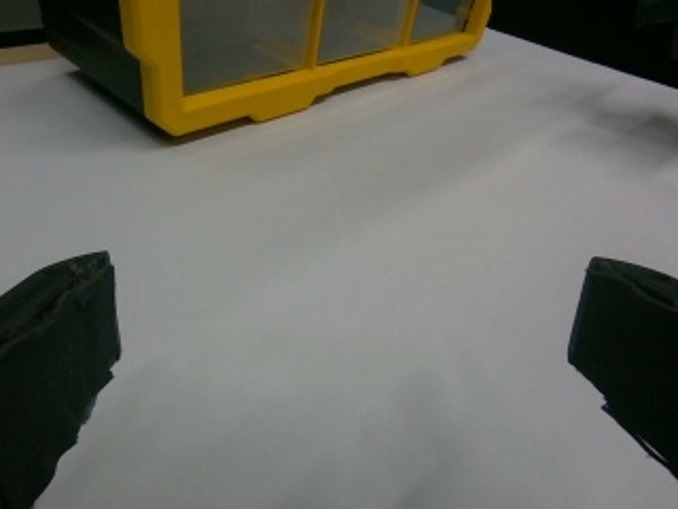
Question: does point (x=587, y=147) exceed 60 cm in distance from the camera
Answer: No.

Question: Say whether point (x=187, y=380) is located less than 30 cm from the camera that shot this.
Answer: Yes.

Question: What's the camera's distance to point (x=397, y=310)? Use a full sentence.
Answer: From the lens, point (x=397, y=310) is about 20.6 cm away.

